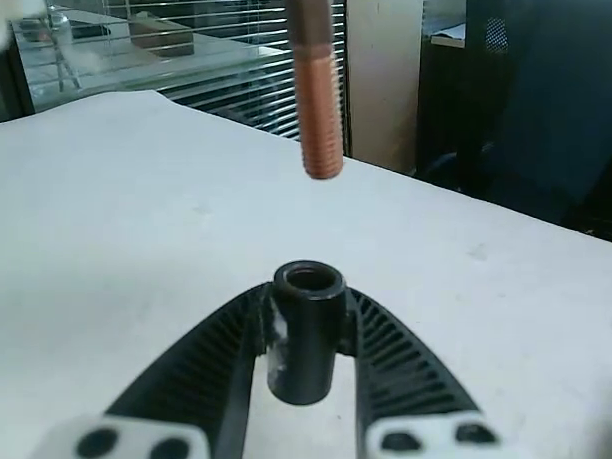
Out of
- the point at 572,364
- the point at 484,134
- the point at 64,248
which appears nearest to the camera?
the point at 572,364

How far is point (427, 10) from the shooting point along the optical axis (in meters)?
1.381

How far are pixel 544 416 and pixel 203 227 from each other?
0.926ft

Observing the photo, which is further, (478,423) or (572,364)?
(572,364)

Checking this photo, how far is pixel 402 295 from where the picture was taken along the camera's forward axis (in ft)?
1.063

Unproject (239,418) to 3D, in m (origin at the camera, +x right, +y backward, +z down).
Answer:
(-0.014, -0.096, 0.040)

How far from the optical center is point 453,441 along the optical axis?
0.075 m

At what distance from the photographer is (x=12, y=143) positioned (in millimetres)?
520

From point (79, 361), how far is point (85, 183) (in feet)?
0.765

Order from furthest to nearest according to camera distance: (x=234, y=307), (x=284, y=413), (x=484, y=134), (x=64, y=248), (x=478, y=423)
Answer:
1. (x=484, y=134)
2. (x=64, y=248)
3. (x=284, y=413)
4. (x=234, y=307)
5. (x=478, y=423)

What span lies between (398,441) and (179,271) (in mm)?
283

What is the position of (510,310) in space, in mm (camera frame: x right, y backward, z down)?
(144, -316, 57)

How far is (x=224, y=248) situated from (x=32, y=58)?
23.37 inches

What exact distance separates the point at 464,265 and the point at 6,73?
2.250ft

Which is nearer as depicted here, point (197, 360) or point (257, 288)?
point (197, 360)

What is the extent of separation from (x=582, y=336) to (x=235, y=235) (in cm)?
26.6

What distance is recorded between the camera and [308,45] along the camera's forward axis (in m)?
0.090

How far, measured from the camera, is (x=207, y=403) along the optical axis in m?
0.087

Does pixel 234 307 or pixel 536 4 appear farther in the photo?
pixel 536 4

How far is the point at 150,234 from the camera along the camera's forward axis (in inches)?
14.87

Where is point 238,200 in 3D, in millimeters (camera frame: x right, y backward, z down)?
(-64, -432, -28)

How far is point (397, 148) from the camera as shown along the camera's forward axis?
150.2cm

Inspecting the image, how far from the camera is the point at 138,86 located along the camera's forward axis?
2.680 ft
